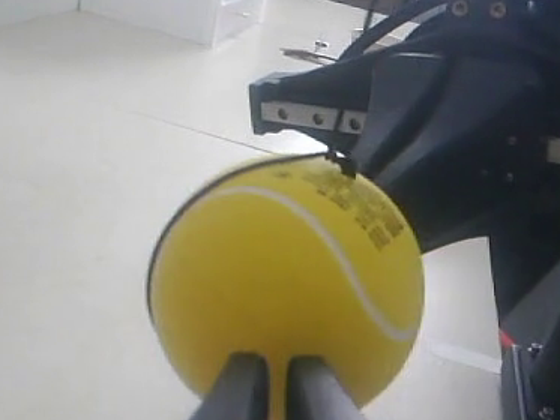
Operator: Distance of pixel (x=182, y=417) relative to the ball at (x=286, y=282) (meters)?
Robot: About 0.31 m
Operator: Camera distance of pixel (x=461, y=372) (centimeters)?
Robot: About 52 cm
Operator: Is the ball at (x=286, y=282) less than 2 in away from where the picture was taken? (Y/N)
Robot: N
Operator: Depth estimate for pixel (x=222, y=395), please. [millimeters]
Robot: About 98 mm
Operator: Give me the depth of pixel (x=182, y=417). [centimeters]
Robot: About 41 cm
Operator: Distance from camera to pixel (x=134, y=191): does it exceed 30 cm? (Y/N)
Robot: Y
